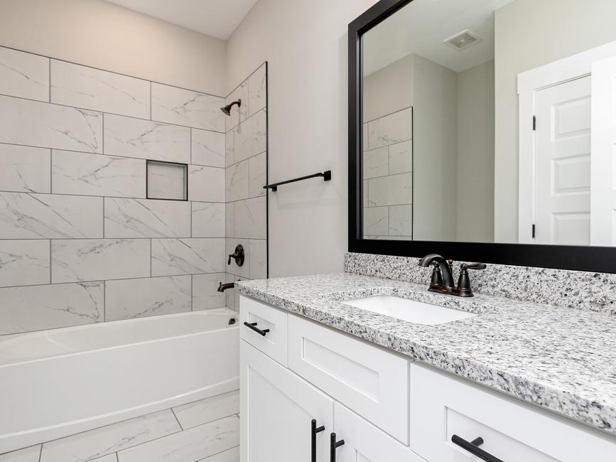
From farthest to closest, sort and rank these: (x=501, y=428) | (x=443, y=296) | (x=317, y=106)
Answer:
1. (x=317, y=106)
2. (x=443, y=296)
3. (x=501, y=428)

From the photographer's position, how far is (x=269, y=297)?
3.45ft

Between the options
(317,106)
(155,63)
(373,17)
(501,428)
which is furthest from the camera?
(155,63)

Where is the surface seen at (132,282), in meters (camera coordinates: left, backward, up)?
(1.27, -2.57, -0.37)

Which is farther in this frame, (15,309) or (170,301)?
(170,301)

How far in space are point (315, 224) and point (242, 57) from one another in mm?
1638

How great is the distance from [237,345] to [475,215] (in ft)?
5.82

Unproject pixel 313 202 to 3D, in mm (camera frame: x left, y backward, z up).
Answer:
(-32, -1862, 149)

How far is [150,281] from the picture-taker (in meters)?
2.64

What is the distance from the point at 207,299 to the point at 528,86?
8.51 feet

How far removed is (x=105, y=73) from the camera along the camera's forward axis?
8.10ft

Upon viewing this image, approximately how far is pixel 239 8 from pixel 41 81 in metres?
1.40

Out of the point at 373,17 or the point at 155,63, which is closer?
the point at 373,17

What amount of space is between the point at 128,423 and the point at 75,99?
206 cm

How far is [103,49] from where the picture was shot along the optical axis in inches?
97.2

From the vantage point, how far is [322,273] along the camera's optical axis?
1.82 meters

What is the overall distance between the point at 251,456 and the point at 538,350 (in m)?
1.04

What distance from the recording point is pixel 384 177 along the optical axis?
1.44 metres

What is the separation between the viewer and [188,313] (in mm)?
2722

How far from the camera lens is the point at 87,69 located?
2.41 metres

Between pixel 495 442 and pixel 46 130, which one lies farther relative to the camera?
pixel 46 130

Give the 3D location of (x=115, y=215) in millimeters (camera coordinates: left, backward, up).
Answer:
(1367, -2519, 114)

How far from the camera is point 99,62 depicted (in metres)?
2.45
